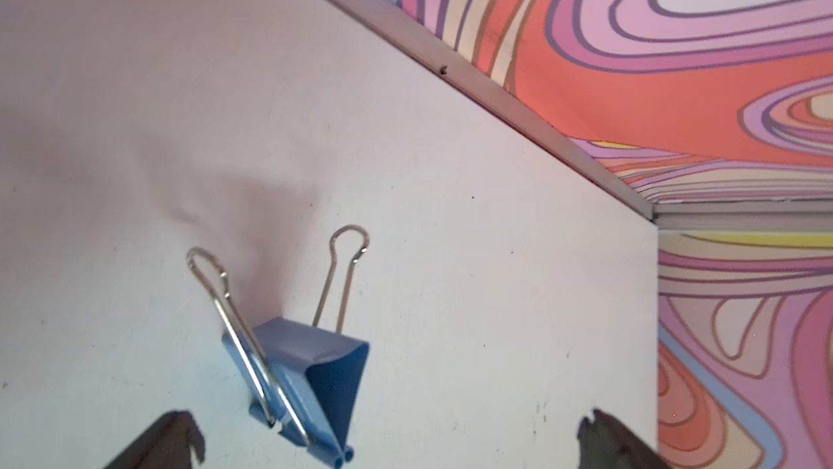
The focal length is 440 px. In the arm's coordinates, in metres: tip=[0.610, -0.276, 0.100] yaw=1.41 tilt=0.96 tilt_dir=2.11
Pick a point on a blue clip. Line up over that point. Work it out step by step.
Blue clip: at (300, 365)
Where the gripper would land: (202, 361)
Error right in the image ≈ 0.006 m
Error up in the image ≈ 0.006 m
Image right, in the arm's axes = (cos(yaw), sin(yaw)) = (cos(1.41), sin(1.41)) = (0.160, 0.987)
Image up, in the arm's axes = (-sin(yaw), cos(yaw)) = (-0.987, 0.160)
Move = error right × image right + error up × image up = 0.006 × (0.160, 0.987) + 0.006 × (-0.987, 0.160) = (-0.005, 0.007) m
Target = tip + move = (0.610, -0.276) + (-0.005, 0.007) = (0.605, -0.269) m
Length of the move = √((-0.005)² + 0.007²) = 0.009 m
Lined up already (within 0.02 m)? 0.009 < 0.02, so yes
